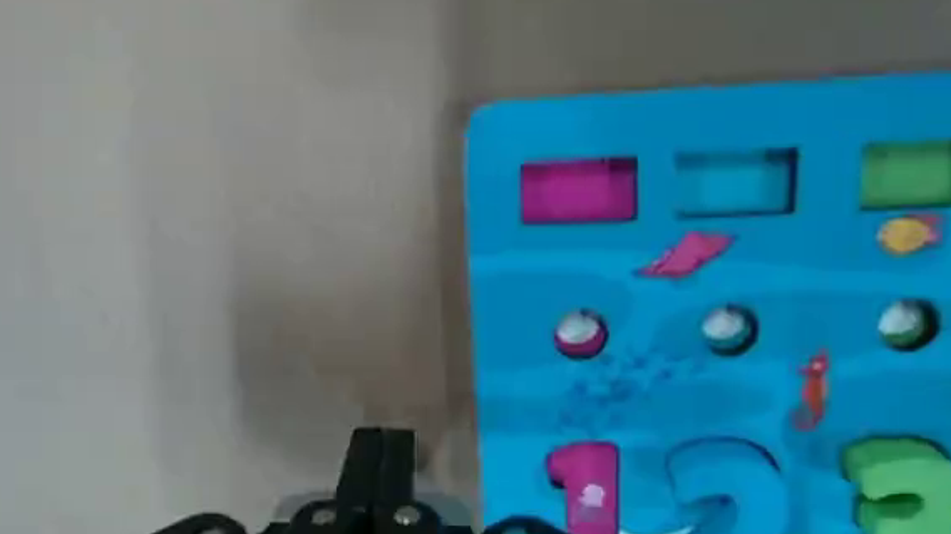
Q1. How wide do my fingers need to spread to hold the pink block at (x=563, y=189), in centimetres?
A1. 1.3 centimetres.

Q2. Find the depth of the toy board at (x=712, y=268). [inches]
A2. 5.6 inches.

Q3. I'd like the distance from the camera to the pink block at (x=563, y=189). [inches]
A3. 5.6 inches.

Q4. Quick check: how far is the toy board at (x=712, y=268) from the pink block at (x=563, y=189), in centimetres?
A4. 3.7 centimetres.

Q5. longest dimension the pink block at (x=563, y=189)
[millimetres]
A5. 25 millimetres.

